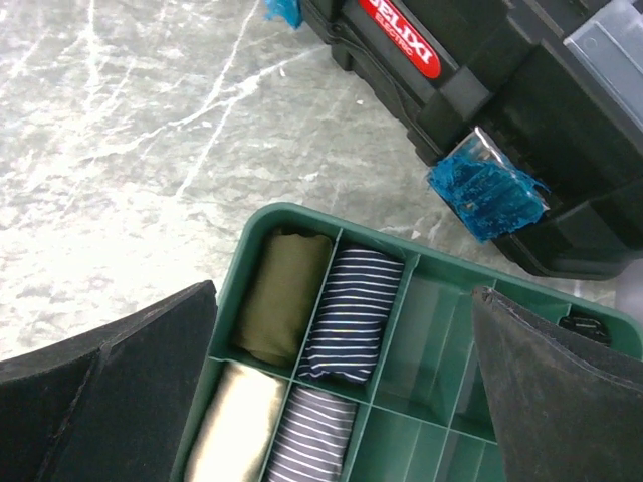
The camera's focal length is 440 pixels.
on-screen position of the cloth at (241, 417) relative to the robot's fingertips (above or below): Below.
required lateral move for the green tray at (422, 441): Right.
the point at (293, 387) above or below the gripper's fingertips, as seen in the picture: Below.
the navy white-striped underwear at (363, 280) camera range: 33.7cm.
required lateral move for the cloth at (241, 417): Left.
